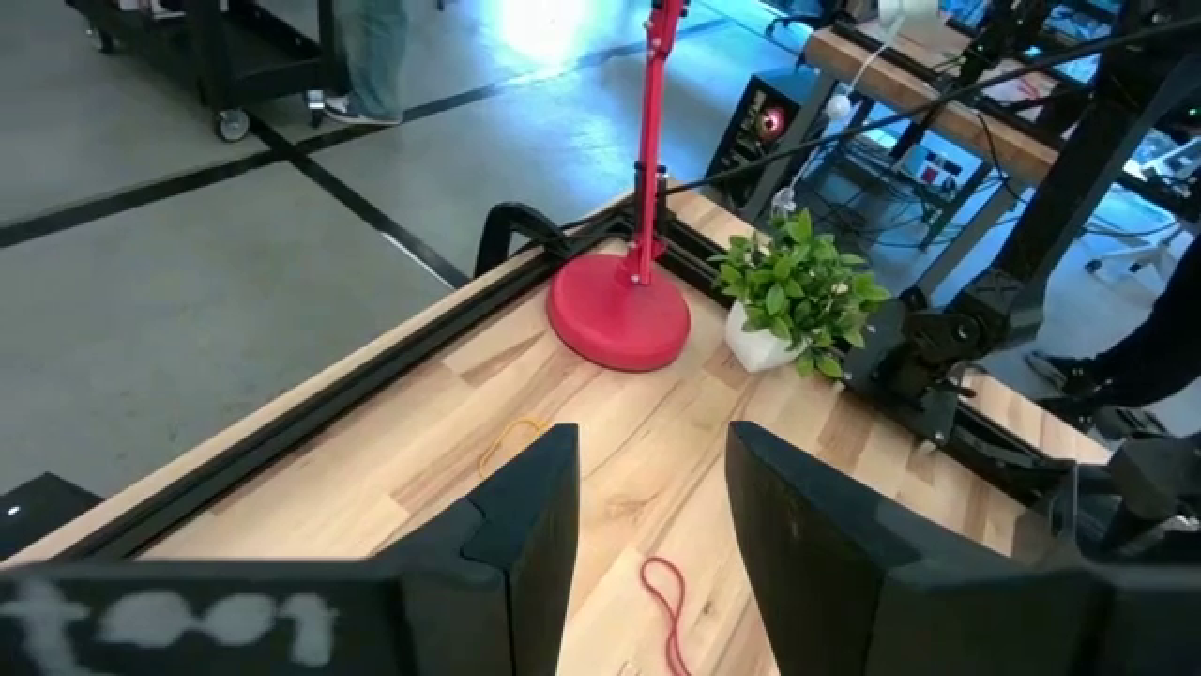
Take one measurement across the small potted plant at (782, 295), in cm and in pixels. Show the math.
Physical span: about 13.6 cm
Edge pixels: (728, 249), (837, 341)
Span in the image = sqrt((837 - 728)^2 + (341 - 249)^2) = 143 px
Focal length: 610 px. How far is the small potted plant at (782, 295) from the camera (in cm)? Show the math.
Distance from the camera = focal length * physical span / span in the image = 610 * 13.6 / 143 = 58.0 cm
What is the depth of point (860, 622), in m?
0.06
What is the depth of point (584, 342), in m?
0.58
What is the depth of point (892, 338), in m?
0.68
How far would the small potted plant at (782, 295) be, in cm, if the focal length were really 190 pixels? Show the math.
Distance from the camera = focal length * physical span / span in the image = 190 * 13.6 / 143 = 18.1 cm
